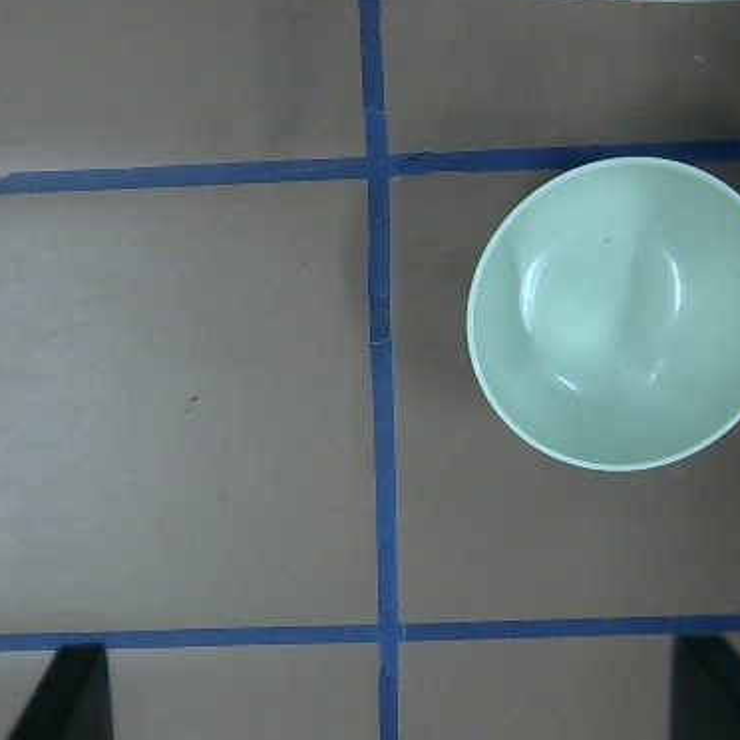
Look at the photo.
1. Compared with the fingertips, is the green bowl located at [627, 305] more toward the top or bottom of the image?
top
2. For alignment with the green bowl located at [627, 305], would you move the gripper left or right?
right
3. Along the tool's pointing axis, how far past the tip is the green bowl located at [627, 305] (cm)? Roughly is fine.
29
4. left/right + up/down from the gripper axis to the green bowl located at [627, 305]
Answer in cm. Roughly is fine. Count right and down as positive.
(14, -4)
